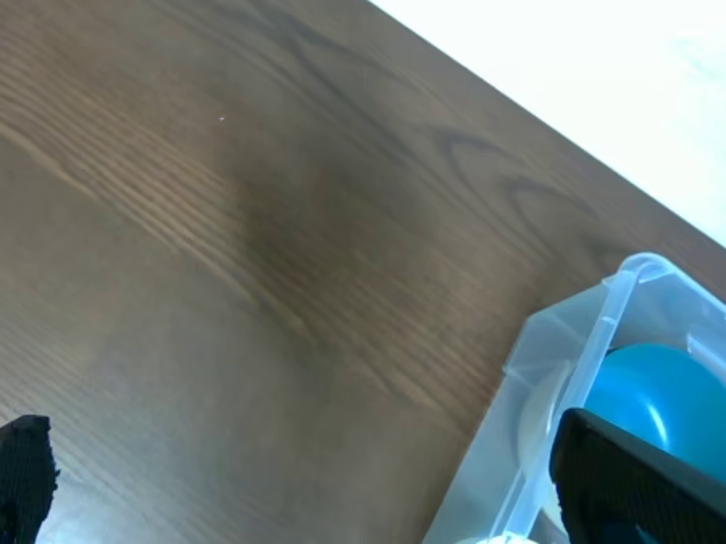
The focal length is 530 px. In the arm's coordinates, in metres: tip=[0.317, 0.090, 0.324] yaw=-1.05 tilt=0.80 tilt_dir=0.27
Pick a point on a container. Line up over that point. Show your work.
Container: pixel (649, 307)
Going straight down, the gripper lands at: (181, 424)
Error right in the picture ≈ 0.351 m
Error up in the picture ≈ 0.091 m
Picture right, in the arm's axes = (cos(yaw), sin(yaw)) = (cos(-1.05), sin(-1.05)) = (0.498, -0.867)
Picture up, in the arm's axes = (-sin(yaw), cos(yaw)) = (0.867, 0.498)
Move = error right · picture right + error up · picture up = 0.351 · (0.498, -0.867) + 0.091 · (0.867, 0.498) = (0.254, -0.259) m
Goal = tip + move = (0.317, 0.090) + (0.254, -0.259) = (0.571, -0.169) m
Distance to move = √(0.254² + (-0.259)²) = 0.363 m
Already lined up (within 0.02 m)? 0.363 ≥ 0.02, so no
